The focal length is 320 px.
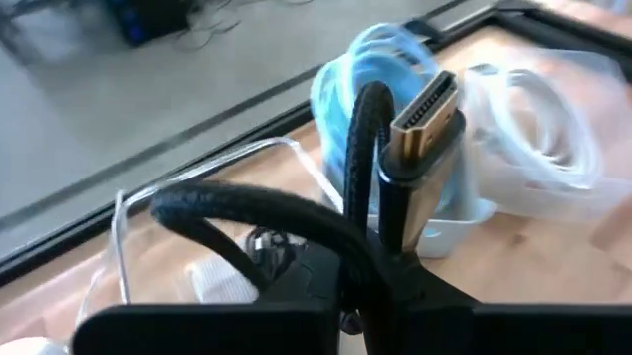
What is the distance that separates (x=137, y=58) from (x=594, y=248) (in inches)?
100.49

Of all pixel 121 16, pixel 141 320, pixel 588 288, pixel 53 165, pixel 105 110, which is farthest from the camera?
pixel 121 16

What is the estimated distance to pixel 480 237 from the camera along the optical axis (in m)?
0.325

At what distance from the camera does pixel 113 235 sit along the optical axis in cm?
34.3

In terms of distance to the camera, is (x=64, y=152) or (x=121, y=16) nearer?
(x=64, y=152)

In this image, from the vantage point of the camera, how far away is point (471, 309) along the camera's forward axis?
0.118 feet

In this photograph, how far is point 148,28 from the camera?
2.378m

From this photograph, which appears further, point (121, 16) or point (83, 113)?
point (121, 16)

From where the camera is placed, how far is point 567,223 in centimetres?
32.8

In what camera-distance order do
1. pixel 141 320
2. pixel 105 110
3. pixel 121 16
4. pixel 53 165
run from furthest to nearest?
pixel 121 16 → pixel 105 110 → pixel 53 165 → pixel 141 320

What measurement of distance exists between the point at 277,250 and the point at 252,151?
15.1 centimetres

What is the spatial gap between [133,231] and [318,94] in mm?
251

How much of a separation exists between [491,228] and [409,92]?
168 mm

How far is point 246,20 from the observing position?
97.99 inches

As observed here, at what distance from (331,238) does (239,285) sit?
265 mm

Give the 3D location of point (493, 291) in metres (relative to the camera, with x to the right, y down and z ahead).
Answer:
(0.163, 0.105, 0.292)

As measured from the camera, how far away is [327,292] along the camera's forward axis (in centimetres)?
6.2

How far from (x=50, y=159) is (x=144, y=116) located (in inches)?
19.71

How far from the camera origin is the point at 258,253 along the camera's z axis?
0.312 meters

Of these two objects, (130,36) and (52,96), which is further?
(130,36)

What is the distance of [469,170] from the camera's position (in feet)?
1.016

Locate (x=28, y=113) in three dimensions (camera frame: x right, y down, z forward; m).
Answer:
(-1.673, -0.375, 1.874)

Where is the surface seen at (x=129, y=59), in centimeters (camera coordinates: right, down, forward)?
(-126.3, -80.1, 218.4)
